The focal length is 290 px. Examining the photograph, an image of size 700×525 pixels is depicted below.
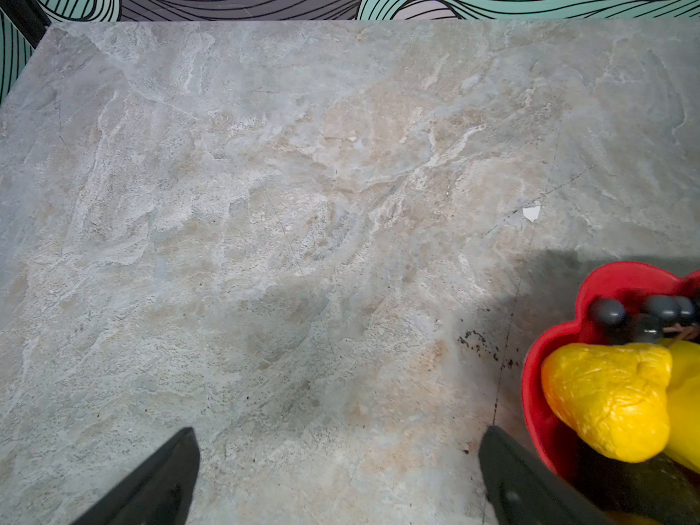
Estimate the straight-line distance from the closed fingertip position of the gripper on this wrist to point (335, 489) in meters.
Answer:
0.13

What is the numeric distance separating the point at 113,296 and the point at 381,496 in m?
0.25

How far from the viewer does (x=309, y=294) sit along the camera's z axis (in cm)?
24.3

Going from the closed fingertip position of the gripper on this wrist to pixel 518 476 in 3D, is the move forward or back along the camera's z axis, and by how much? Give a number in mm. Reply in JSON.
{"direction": "back", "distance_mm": 17}

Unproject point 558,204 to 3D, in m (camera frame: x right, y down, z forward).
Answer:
(0.201, -0.052, 0.295)

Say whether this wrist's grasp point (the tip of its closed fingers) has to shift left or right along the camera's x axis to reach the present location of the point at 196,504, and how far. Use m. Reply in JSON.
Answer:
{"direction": "left", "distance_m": 0.093}

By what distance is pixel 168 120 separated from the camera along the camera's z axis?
1.049 feet

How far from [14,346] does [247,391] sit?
0.18m

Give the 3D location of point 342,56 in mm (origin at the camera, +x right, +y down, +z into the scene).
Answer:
(-11, -244, 381)

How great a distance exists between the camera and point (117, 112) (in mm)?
322

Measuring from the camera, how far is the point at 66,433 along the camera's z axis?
0.626 ft

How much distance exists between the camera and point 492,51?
0.40 metres

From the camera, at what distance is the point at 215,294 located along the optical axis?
238 mm

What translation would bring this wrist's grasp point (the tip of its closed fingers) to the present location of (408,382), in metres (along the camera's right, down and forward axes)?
(0.047, 0.030, 0.125)

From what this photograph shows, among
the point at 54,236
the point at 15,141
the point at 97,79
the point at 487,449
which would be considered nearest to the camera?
the point at 487,449

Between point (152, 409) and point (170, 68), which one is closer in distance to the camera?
point (152, 409)

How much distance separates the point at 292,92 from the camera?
1.142 ft

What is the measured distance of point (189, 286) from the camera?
24.0cm

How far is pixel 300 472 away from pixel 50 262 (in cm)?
26.5

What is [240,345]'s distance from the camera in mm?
222

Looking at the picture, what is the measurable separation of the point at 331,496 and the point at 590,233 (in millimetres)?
302

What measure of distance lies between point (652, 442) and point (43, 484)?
0.35m

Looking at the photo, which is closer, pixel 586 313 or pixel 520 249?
pixel 586 313

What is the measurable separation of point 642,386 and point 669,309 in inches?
3.12

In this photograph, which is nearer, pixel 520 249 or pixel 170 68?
pixel 520 249

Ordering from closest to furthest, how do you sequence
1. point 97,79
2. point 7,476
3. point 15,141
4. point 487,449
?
1. point 487,449
2. point 7,476
3. point 15,141
4. point 97,79

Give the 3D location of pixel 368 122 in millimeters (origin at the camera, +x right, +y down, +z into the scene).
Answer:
(19, -145, 332)
